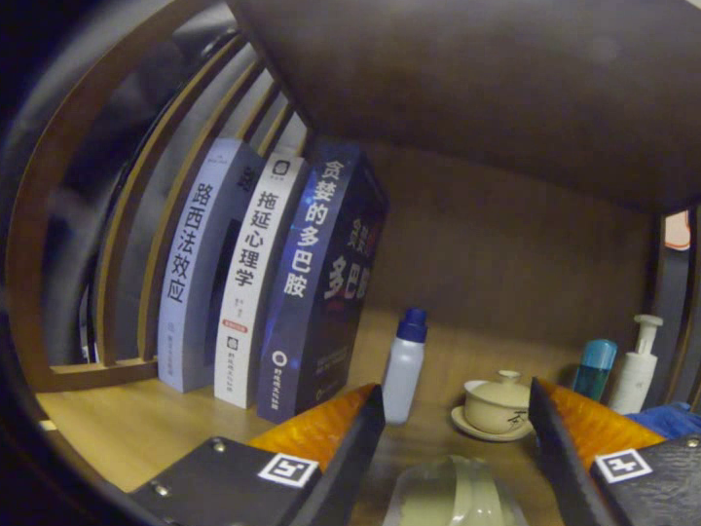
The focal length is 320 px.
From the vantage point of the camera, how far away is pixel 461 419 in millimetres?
283

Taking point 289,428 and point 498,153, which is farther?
point 498,153

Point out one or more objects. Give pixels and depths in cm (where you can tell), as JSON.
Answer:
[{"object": "lidded cup", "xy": [498, 404], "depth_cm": 24.7}, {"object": "counter", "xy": [122, 428]}, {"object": "green dome", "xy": [457, 515]}]

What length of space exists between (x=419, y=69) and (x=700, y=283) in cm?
44.2

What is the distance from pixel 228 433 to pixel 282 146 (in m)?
0.389

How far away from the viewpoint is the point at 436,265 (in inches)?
15.88

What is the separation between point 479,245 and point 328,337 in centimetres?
23.8

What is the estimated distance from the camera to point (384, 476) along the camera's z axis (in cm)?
19.3

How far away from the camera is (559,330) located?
0.349 meters

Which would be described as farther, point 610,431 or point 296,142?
point 296,142

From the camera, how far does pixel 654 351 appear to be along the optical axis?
0.263 metres

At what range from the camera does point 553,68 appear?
17.9 cm

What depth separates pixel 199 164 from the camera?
256 mm

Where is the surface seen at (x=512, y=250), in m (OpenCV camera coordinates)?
(0.212, -0.019, 0.382)

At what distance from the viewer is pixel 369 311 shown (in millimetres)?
417

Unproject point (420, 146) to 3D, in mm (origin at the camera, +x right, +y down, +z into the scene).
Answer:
(89, -190, 417)

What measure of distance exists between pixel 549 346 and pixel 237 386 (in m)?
0.381

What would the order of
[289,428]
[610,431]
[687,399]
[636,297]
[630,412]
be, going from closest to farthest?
[610,431] < [289,428] < [687,399] < [630,412] < [636,297]
